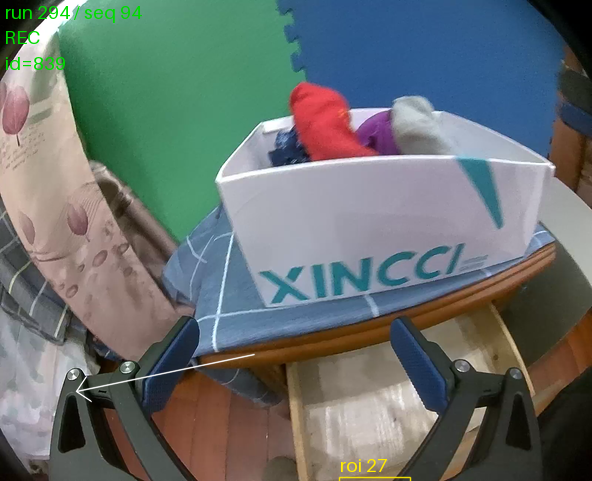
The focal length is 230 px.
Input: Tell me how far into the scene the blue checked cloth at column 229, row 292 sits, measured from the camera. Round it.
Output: Approximately 21 centimetres
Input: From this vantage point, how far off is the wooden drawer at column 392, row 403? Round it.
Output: Approximately 27 centimetres
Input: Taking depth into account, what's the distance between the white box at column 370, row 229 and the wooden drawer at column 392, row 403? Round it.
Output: Approximately 31 centimetres
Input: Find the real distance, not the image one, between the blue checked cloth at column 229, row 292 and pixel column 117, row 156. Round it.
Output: Approximately 61 centimetres
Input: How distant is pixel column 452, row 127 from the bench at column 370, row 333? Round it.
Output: Approximately 32 centimetres
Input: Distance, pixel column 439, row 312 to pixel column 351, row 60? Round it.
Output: Approximately 50 centimetres
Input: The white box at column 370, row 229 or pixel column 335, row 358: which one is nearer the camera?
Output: The white box at column 370, row 229
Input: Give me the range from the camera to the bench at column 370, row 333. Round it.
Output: Approximately 17 centimetres
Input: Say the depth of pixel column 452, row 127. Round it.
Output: Approximately 24 centimetres
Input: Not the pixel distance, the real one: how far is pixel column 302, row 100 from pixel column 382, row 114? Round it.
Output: Approximately 10 centimetres
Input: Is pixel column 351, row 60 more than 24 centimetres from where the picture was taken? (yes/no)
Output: Yes
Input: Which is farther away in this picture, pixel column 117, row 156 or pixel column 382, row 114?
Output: Pixel column 117, row 156
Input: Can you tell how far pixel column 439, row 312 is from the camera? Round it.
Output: Approximately 16 centimetres
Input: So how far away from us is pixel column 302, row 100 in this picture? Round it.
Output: Approximately 17 centimetres
